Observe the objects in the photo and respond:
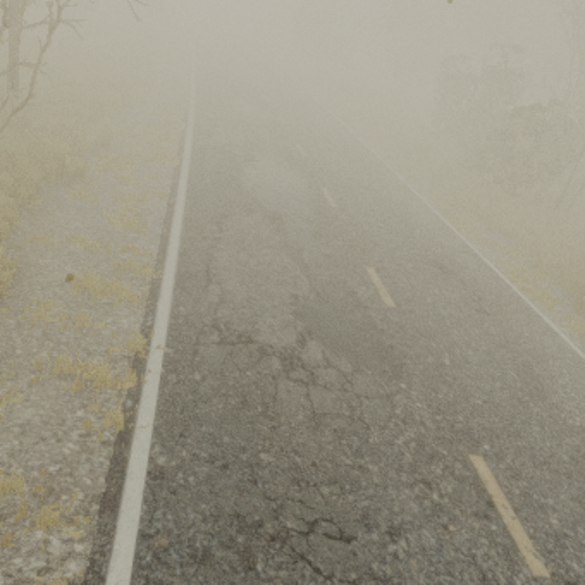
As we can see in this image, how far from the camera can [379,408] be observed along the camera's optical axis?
652cm

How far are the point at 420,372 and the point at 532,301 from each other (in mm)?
5900

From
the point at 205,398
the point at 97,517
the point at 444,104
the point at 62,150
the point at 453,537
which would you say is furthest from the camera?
the point at 444,104

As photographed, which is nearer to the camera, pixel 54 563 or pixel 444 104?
pixel 54 563

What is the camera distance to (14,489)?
13.7 feet

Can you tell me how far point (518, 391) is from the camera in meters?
7.99

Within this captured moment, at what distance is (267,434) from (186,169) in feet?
30.8

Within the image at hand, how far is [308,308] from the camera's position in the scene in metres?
8.37

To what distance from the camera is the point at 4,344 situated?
585cm

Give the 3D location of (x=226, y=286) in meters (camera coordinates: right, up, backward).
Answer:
(-1.04, 0.06, -8.34)

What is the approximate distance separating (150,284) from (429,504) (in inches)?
192

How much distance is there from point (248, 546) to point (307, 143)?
17.2m

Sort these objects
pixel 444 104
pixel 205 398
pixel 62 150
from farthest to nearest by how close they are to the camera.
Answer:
pixel 444 104
pixel 62 150
pixel 205 398

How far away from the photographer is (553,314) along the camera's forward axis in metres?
12.2

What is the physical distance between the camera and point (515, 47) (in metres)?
26.4

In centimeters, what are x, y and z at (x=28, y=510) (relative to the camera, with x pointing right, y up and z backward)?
(-215, -177, -410)

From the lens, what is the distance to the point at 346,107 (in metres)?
33.2

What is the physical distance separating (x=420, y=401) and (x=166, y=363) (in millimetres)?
3155

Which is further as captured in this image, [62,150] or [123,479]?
[62,150]

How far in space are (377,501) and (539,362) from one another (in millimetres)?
5164

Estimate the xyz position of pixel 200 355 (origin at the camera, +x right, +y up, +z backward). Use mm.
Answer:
(-1129, -774, -6521)

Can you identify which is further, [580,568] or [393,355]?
[393,355]

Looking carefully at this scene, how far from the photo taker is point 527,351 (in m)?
9.41
